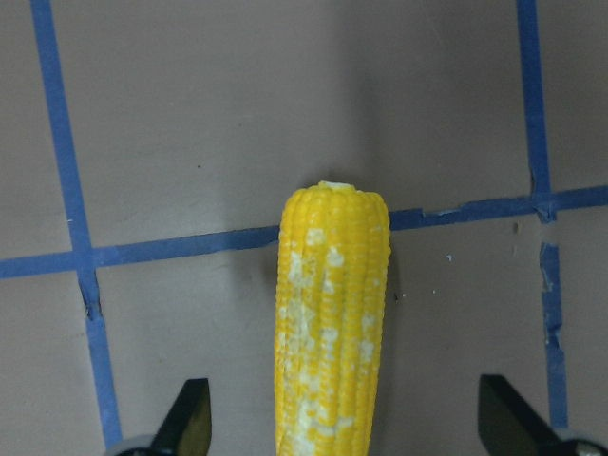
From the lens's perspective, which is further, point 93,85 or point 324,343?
point 93,85

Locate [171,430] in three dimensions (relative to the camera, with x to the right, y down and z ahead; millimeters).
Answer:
(-35, 52, 114)

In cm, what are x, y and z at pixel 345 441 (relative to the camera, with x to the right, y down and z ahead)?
(1.7, 9.1, 19.0)

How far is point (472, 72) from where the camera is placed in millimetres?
219

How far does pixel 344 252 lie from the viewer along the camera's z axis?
0.178 m

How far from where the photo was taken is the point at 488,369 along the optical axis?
0.769ft

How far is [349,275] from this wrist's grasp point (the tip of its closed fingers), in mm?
44

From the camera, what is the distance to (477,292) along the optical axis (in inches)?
9.05

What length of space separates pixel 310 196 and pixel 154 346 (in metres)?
0.120

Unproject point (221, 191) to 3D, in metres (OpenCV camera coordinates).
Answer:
(-0.043, -0.019, 0.224)

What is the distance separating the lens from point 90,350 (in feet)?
0.758

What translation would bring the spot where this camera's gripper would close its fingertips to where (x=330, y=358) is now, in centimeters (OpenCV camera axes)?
(-0.3, -0.4, 2.2)

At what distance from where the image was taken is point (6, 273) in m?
0.226

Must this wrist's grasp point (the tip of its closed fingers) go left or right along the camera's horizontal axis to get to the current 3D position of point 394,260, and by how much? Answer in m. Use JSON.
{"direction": "right", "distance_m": 0.033}

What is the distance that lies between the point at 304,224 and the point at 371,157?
6.3 centimetres

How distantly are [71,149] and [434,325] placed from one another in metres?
0.206

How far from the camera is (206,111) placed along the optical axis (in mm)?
220

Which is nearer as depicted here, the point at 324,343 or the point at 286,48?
the point at 324,343

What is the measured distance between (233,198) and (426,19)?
0.130 metres

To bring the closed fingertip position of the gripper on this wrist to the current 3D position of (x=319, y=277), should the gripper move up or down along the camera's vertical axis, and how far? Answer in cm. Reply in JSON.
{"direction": "up", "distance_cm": 3.8}

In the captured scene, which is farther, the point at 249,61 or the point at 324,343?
the point at 249,61

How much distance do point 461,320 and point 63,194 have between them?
0.215m

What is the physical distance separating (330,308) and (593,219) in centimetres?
15.1

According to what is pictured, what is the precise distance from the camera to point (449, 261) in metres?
0.228

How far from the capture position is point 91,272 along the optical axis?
227 mm
